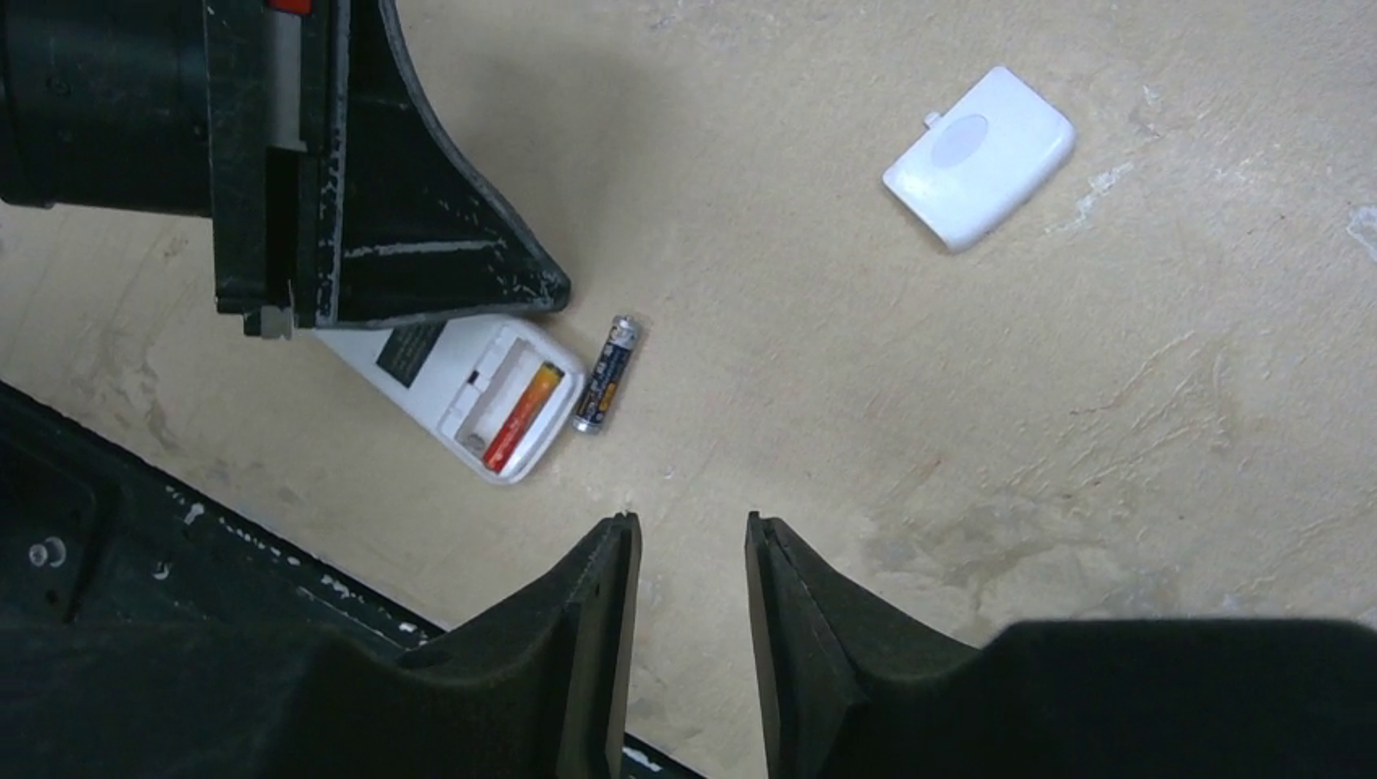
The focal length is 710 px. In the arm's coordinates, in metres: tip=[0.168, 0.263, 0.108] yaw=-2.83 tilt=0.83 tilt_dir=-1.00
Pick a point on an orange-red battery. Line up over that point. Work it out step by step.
Orange-red battery: pixel (548, 380)
Spot straight below the gripper: (770, 471)
Offset right in the image ~ -0.076 m
Offset up in the image ~ 0.031 m
Image right, in the arm's axes = (cos(yaw), sin(yaw)) = (cos(-2.83), sin(-2.83)) = (-0.952, -0.307)
Image up, in the arm's axes = (-sin(yaw), cos(yaw)) = (0.307, -0.952)
Move = offset right * image right + offset up * image up = -0.076 * (-0.952, -0.307) + 0.031 * (0.307, -0.952) = (0.082, -0.006) m
New position = tip + move = (0.168, 0.263) + (0.082, -0.006) = (0.250, 0.257) m
Length of the move = sqrt(0.082**2 + (-0.006)**2) = 0.082 m
Already lined up (within 0.02 m)? 0.082 >= 0.02, so no
